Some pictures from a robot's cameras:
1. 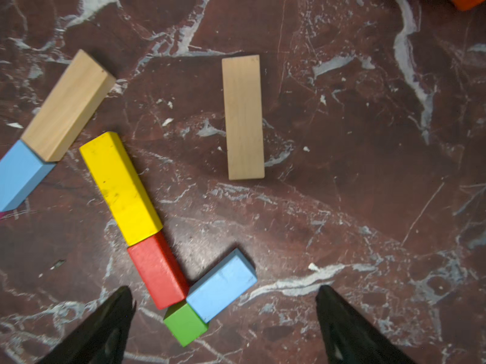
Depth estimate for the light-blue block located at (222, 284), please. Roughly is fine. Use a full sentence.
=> The image puts the light-blue block located at (222, 284) at a depth of 0.18 meters.
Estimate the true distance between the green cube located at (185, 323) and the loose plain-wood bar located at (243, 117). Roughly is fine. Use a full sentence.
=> Going straight from the green cube located at (185, 323) to the loose plain-wood bar located at (243, 117) covers 0.18 meters.
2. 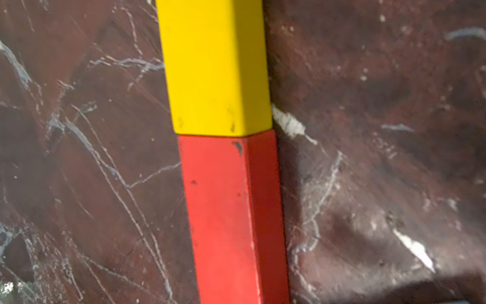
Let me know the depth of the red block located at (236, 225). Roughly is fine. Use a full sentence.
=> Along the camera's viewing axis, the red block located at (236, 225) is 0.12 meters out.
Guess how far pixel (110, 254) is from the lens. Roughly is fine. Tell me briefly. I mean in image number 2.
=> Looking through the camera, pixel (110, 254) is about 0.20 meters away.
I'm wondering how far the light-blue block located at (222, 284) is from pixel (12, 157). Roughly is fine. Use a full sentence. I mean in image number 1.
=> The distance of pixel (12, 157) from the light-blue block located at (222, 284) is about 0.21 meters.
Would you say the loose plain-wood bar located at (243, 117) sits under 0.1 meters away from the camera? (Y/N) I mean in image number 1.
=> N
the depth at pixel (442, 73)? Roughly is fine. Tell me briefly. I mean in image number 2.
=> Pixel (442, 73) lies at roughly 0.08 meters from the camera.
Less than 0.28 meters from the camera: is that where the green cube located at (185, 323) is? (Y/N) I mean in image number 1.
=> Y
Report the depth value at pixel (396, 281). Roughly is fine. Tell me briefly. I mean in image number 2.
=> Pixel (396, 281) appears at a camera distance of 0.10 meters.
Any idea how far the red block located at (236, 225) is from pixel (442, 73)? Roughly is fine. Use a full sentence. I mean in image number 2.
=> The actual distance between the red block located at (236, 225) and pixel (442, 73) is close to 0.07 meters.
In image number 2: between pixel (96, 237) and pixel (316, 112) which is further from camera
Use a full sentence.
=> Comparing pixel (96, 237) with pixel (316, 112), the object at greater depth is pixel (96, 237).
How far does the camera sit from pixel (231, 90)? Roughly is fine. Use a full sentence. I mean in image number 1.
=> Relative to the camera, pixel (231, 90) sits at a depth of 0.16 meters.
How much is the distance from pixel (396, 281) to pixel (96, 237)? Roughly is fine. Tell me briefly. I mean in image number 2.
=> Between pixel (396, 281) and pixel (96, 237), the distance is 0.16 meters.
